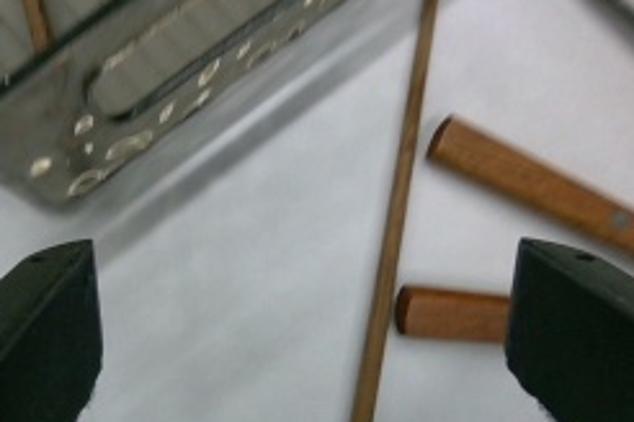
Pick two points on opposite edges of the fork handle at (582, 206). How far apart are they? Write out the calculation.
Real size ~ 1.4 cm
Endpoints: (572, 228), (592, 189)
Size in pixels = sqrt((592 - 572)**2 + (228 - 189)**2) = 44 px
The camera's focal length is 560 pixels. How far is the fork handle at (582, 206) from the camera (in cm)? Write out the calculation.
Depth = focal length * real size / size in pixels = 560 * 1.4 / 44 = 17.8 cm
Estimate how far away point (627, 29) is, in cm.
19.8
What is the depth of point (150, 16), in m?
0.12
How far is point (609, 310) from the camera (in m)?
0.08
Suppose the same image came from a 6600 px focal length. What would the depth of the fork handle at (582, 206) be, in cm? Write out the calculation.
Depth = focal length * real size / size in pixels = 6600 * 1.4 / 44 = 210.0 cm
